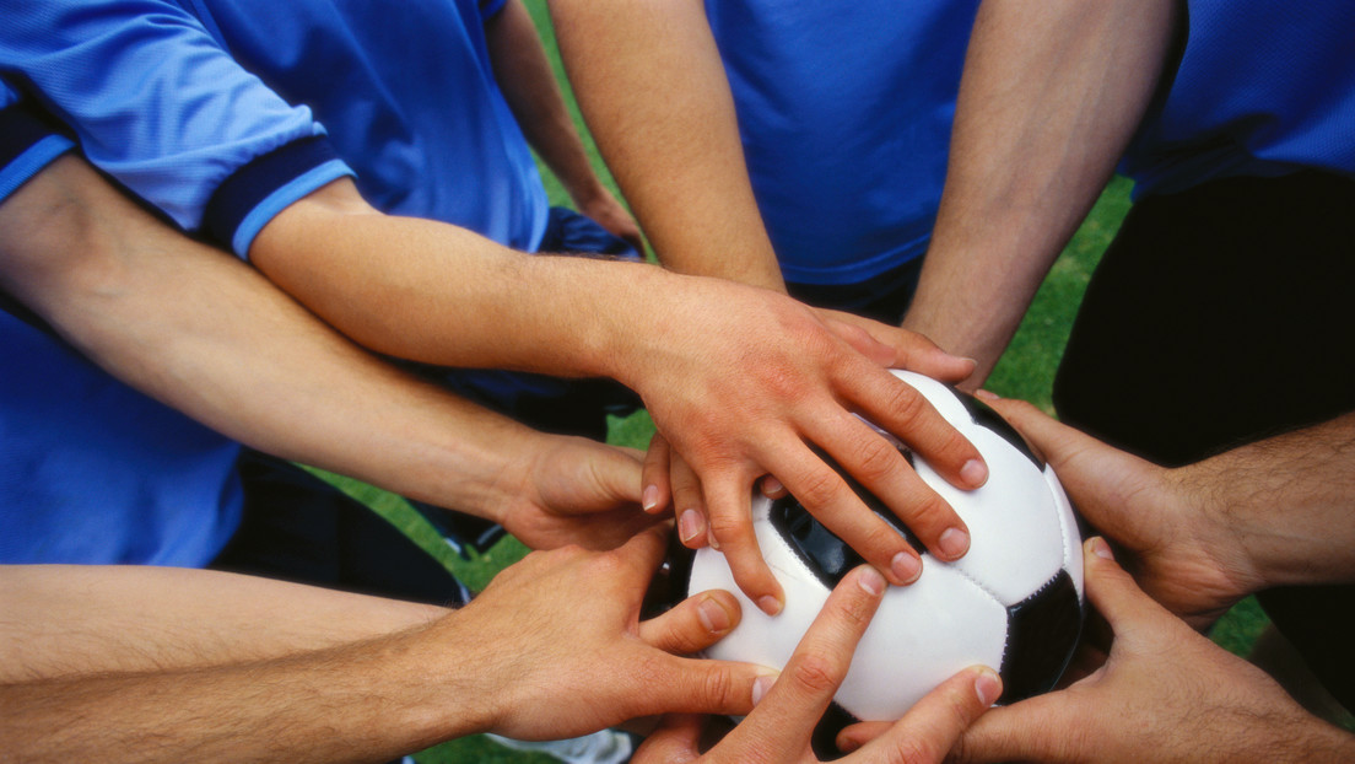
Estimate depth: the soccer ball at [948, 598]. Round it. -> 0.43m
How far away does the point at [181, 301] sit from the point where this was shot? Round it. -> 0.54m
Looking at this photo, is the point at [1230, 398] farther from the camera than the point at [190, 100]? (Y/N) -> Y
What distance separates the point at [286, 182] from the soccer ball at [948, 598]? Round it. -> 0.48m
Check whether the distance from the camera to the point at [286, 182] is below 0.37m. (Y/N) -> N
